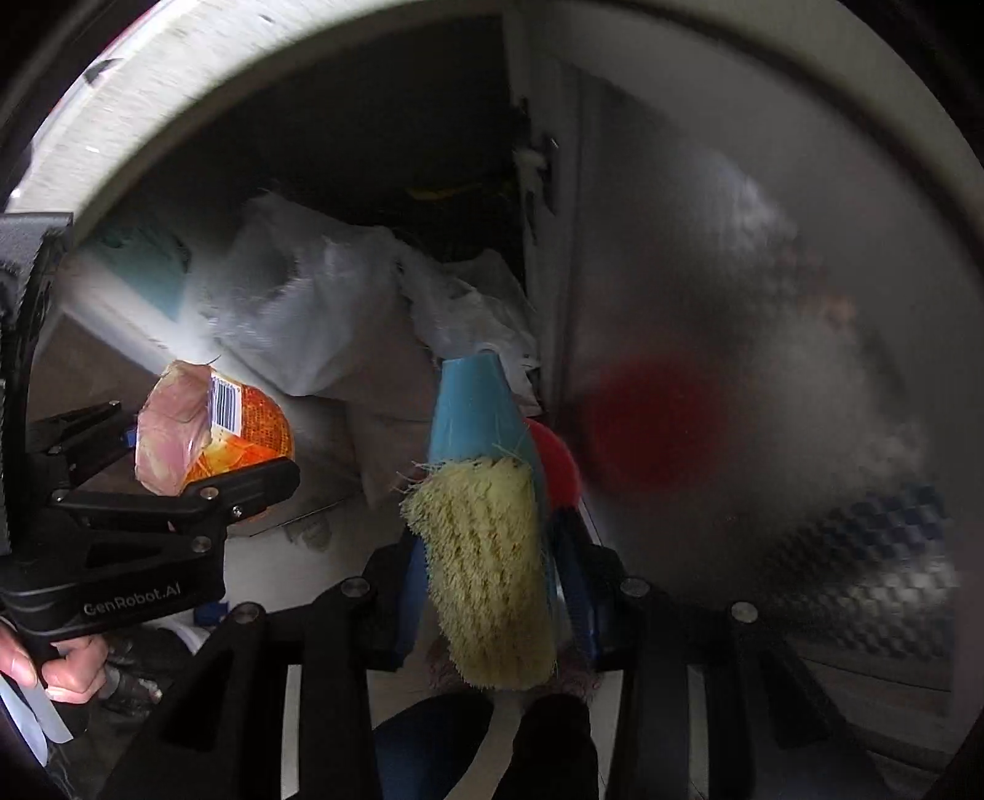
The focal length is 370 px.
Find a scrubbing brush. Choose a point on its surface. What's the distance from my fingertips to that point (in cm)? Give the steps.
Where the fingertips would meet: at (496, 522), depth ≈ 12.9 cm
Scrubbing brush: at (476, 515), depth ≈ 8.6 cm
Forward = object depth - fingertip depth = 8.6 - 12.9 = -4.3 cm
Right of the fingertips ≈ -0.5 cm
Down from the fingertips ≈ -1.4 cm
Total distance = √(forward² + right² + down²) = √((-4.3)² + (-0.5)² + (-1.4)²) = 4.5 cm
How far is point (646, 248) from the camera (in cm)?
15.0
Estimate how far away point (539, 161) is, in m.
0.193
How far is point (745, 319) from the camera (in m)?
0.105
